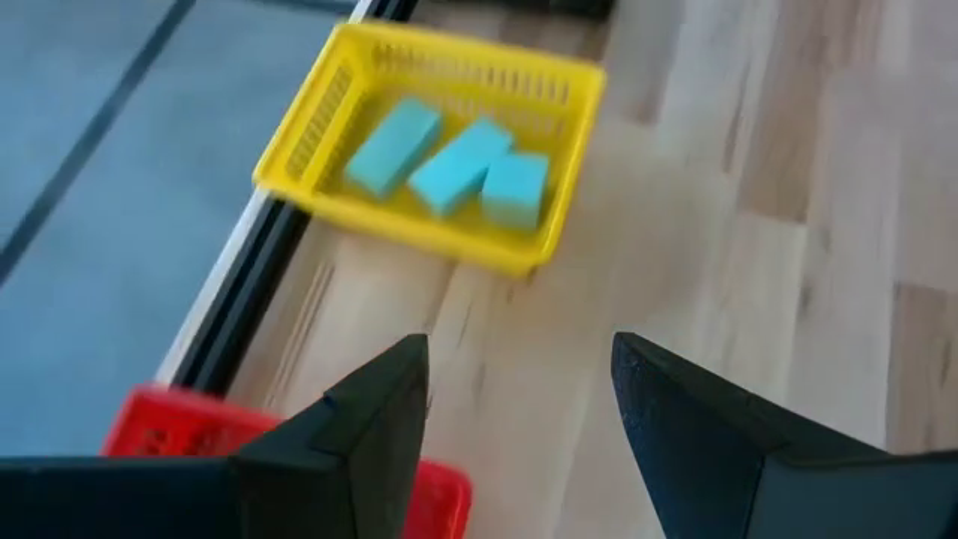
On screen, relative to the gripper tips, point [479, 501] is lower.
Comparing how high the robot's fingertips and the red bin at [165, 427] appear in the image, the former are higher.
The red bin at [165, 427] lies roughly 20cm from the fingertips.
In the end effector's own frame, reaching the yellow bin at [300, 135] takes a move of 11cm to the left, 4cm up and 17cm forward.
